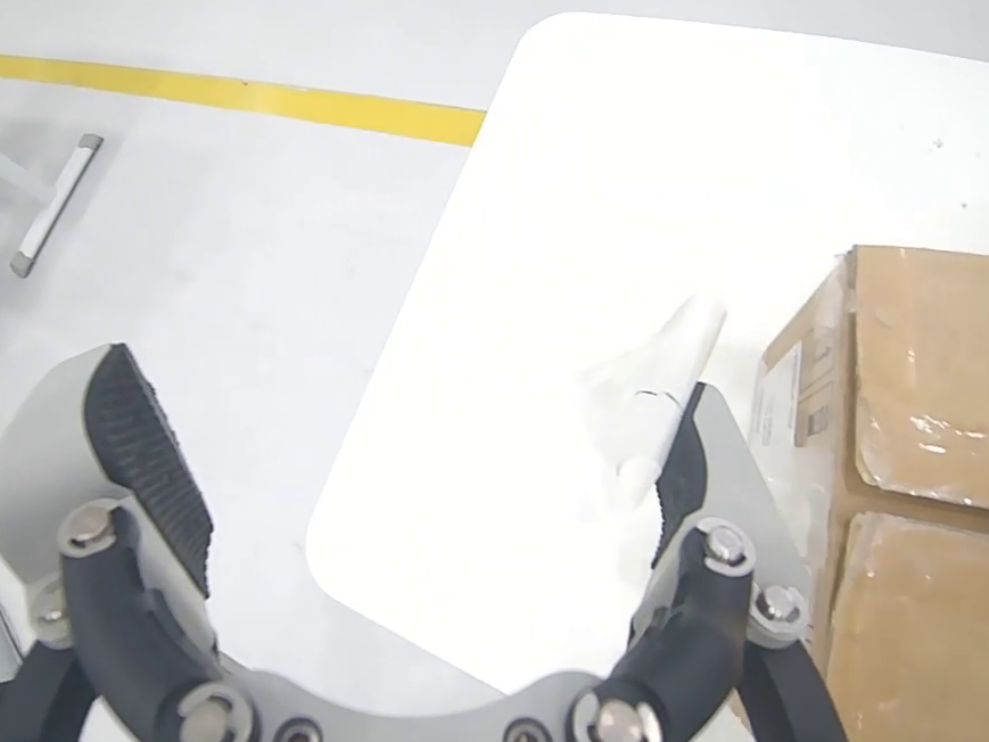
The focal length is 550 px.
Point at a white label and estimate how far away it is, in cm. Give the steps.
Location: (776, 401)
Endpoints: (771, 447), (779, 359)
Size in pixels = sqrt((779 - 771)^2 + (447 - 359)^2) = 88 px
True size: about 5.5 cm
Distance from the camera = focal length * true size / size in pixels = 550 * 5.5 / 88 = 34.4 cm
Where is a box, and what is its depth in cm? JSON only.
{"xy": [964, 426], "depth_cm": 20.1}
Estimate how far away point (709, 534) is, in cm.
8.5
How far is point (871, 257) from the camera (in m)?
0.242
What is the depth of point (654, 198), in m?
0.452
